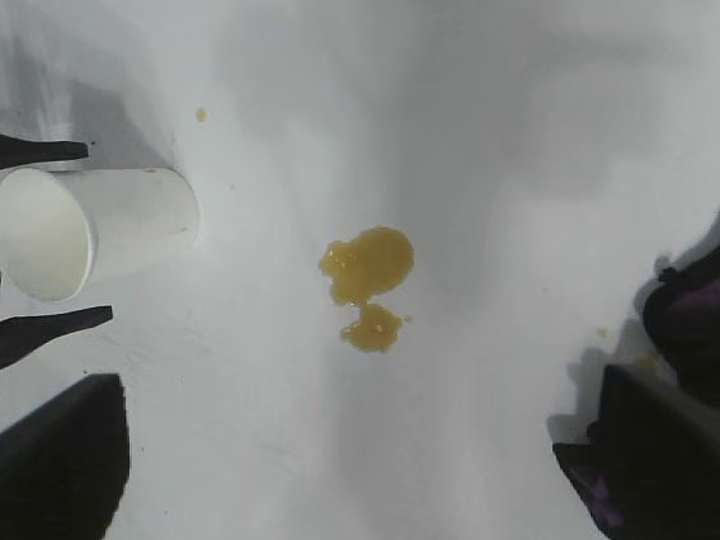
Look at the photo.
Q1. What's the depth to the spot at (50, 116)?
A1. 41.0 cm

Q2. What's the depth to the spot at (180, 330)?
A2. 38.4 cm

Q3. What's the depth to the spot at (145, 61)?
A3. 36.1 cm

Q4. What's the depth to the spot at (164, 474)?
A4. 41.2 cm

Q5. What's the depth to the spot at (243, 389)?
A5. 36.6 cm

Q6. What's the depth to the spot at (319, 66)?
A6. 30.4 cm

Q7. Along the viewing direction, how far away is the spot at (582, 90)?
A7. 24.7 cm

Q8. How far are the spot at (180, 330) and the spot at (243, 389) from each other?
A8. 5.4 cm

